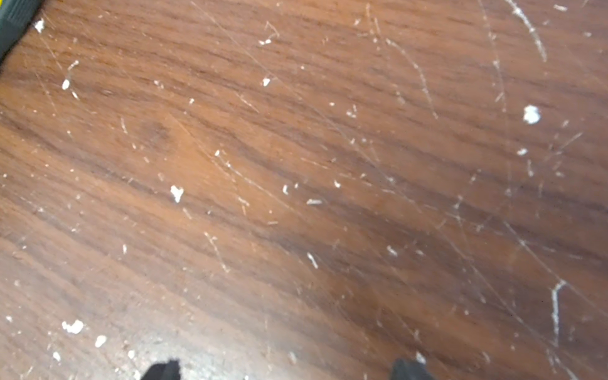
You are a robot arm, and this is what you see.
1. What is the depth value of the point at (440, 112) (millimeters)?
144 mm
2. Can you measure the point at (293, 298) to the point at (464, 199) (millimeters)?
63 mm
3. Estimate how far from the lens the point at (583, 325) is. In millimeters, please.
131 mm
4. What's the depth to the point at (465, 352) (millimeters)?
136 mm
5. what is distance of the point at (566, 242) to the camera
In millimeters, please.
133 mm
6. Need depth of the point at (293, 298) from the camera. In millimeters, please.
148 mm
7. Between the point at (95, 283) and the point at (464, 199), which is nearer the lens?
the point at (464, 199)
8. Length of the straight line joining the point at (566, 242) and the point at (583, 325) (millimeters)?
21 mm
